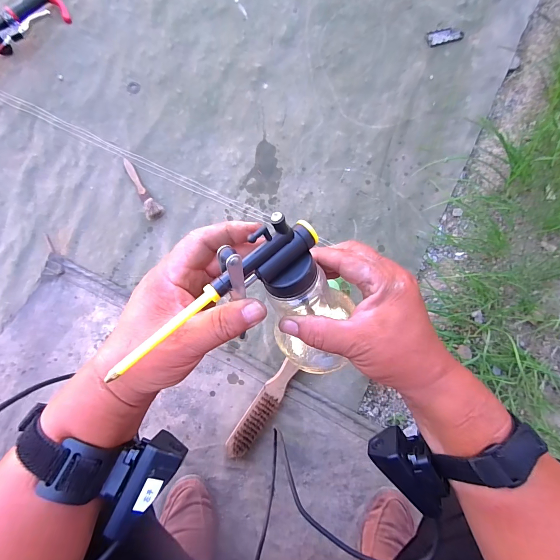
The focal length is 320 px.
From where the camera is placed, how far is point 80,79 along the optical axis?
710 millimetres

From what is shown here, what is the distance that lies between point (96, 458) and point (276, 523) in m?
0.526

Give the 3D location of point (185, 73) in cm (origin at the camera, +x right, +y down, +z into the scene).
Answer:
(-21.3, -46.5, 71.0)

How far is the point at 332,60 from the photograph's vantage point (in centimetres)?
72.5

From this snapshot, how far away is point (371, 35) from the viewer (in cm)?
72.9

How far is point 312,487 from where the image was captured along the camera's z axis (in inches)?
23.33

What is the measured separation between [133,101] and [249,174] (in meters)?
0.311

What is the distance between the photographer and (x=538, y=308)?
0.638 m

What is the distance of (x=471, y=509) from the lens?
0.783 ft

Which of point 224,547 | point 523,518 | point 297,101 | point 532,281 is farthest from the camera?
point 297,101

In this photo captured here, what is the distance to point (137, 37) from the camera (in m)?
0.716

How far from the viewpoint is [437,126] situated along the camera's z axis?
27.75 inches

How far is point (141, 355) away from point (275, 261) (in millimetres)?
103

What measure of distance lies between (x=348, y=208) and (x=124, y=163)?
0.492 meters

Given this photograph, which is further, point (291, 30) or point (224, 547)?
point (291, 30)

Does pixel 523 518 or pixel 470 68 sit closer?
pixel 523 518

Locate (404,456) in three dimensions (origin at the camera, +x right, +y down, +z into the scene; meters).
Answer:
(0.100, 0.142, 0.253)

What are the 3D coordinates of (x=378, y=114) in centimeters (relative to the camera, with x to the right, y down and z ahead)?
(21.9, -36.8, 70.6)

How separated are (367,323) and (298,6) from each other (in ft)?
2.747

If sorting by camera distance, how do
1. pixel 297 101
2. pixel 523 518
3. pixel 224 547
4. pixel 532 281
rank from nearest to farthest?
pixel 523 518 → pixel 224 547 → pixel 532 281 → pixel 297 101

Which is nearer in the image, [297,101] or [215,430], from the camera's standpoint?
[215,430]

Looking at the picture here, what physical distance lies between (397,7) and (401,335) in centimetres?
85.8

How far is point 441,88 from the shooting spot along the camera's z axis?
71.1 centimetres
